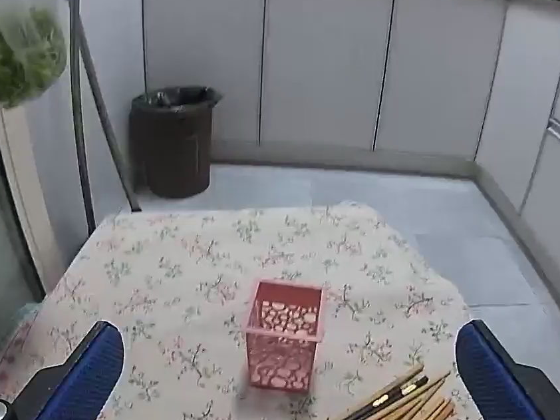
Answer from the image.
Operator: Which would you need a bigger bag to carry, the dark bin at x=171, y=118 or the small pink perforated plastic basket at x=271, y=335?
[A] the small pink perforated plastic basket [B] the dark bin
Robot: [B] the dark bin
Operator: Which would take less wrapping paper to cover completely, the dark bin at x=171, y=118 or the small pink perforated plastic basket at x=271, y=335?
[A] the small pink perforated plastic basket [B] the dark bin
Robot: [A] the small pink perforated plastic basket
